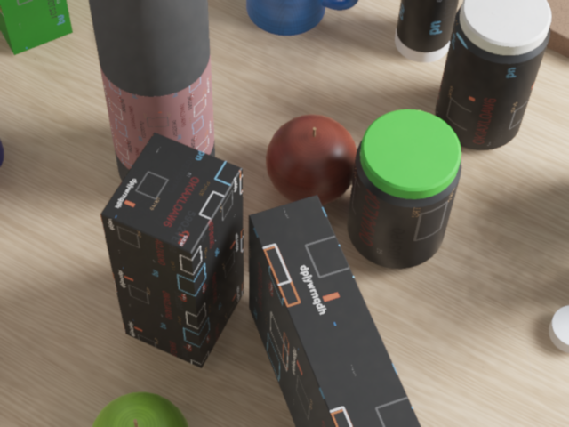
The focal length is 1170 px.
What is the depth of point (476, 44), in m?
0.957
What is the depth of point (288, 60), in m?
1.121
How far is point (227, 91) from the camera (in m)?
1.100
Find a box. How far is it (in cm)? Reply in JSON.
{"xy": [177, 247], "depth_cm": 79.3}
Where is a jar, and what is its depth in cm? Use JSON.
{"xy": [492, 69], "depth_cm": 96.7}
